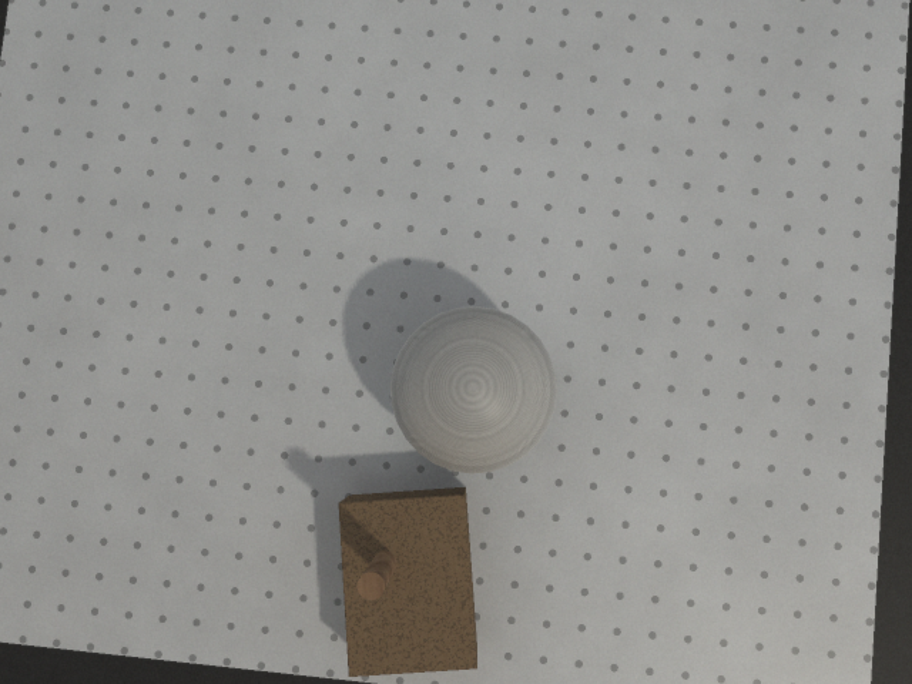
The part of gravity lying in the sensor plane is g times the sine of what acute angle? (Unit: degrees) 5 degrees
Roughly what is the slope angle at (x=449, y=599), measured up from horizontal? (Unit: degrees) 0 degrees
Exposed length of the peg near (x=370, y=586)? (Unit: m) 0.042 m
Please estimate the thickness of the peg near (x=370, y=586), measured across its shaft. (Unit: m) 0.010 m
